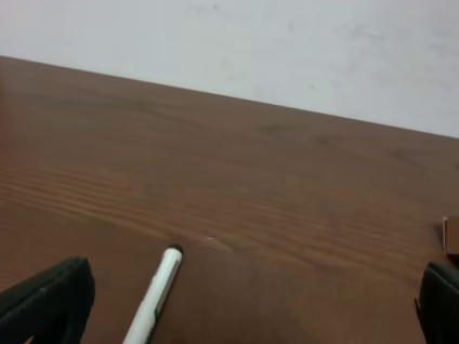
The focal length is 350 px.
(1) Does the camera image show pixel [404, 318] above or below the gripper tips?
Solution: Pixel [404, 318] appears below the gripper tips in the camera image.
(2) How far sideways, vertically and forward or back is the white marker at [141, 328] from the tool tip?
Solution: The fingertips need to go 76 millimeters left, 141 millimeters down and 92 millimeters forward.
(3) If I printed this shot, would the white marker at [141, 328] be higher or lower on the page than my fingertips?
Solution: In the shot, the white marker at [141, 328] appears lower than the fingertips.
